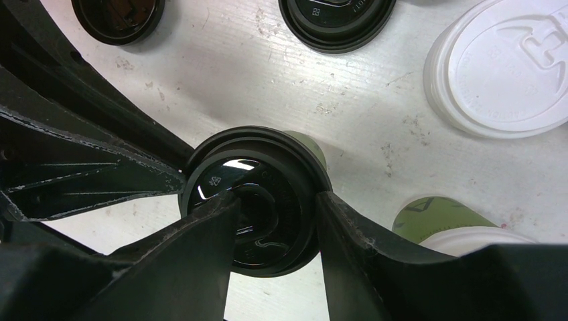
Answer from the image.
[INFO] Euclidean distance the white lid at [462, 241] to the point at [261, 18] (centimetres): 22.1
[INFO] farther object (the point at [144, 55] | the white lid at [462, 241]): point at [144, 55]
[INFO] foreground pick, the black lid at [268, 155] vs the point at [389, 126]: black lid at [268, 155]
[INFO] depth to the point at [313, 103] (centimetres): 25.2
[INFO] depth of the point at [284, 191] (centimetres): 14.4
